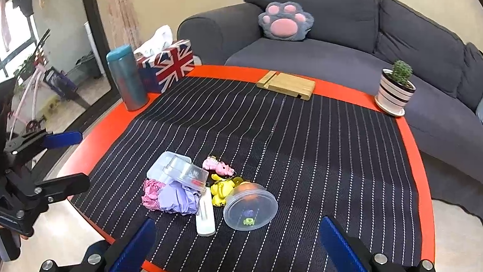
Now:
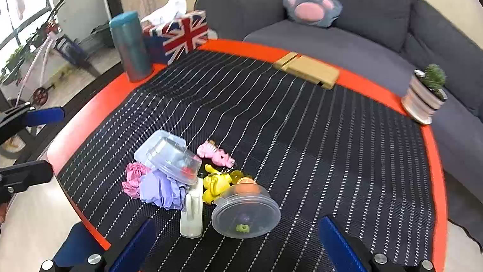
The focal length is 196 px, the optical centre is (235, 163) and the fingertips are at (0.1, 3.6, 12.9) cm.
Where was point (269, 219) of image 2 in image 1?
[269, 210]
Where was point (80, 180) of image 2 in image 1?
[96, 201]
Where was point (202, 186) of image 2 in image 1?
[210, 193]
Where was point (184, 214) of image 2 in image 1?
[198, 216]
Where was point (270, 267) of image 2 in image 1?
[276, 251]
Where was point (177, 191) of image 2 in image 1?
[191, 198]
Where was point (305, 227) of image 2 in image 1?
[300, 215]
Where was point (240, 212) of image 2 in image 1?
[245, 207]
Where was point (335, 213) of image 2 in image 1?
[323, 202]
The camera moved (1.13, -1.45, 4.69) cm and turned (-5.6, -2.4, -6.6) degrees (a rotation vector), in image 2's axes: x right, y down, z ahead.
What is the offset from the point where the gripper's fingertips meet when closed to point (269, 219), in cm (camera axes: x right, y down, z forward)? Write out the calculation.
Same point in image 1: (269, 210)
Lens distortion: small
Corrected for the turn = (269, 210) rotated by (5.6, 2.4, 6.6) degrees = (272, 194)
Shift in y = 194 - 219 = -25 px
Pixels from centre = 194 - 163 = 31 px
Depth = (focal length * move down - pixels from centre * move ahead) / shift = (196 * (-1.45) - 31 * 4.69) / (-25) = (-284.2 - 145.39) / (-25) = -429.59 / (-25) = 17.2 cm
Right of the camera ≈ 3.0 cm
Down from the camera ≈ 5.1 cm
From the fingertips = (right, down, depth) - fingertips = (3.0, 5.1, 17.2) - (0.1, 3.6, 12.9) = (2.9, 1.5, 4.3) cm
Would closing now pinch that exact spot? no
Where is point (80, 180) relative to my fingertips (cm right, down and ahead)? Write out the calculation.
Same point in image 1: (96, 201)
Lens distortion: too large to triangulate
Depth ≈ 22.8 cm
Right of the camera ≈ -23.7 cm
Down from the camera ≈ 2.7 cm
From the fingertips = (right, down, depth) - fingertips = (-23.7, 2.7, 22.8) - (0.1, 3.6, 12.9) = (-23.8, -0.9, 9.9) cm
Would closing now pinch that exact spot? no
